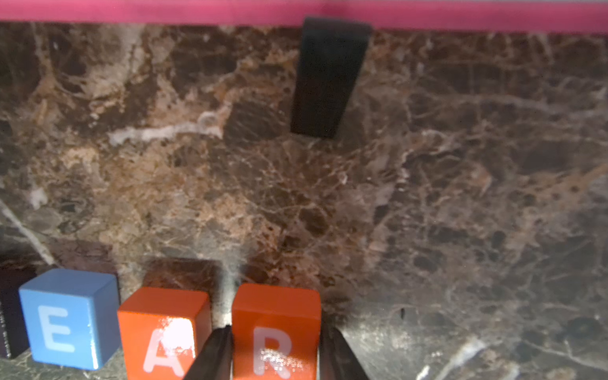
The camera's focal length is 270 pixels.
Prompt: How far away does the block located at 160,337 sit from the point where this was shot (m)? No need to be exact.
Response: 0.09 meters

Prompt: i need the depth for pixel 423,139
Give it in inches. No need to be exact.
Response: 3 inches

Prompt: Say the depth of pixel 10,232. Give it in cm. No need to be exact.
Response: 10 centimeters

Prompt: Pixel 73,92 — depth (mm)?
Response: 85 millimeters

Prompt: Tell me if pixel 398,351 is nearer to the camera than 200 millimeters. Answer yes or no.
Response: yes

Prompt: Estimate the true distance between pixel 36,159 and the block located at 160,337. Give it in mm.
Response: 79 millimeters

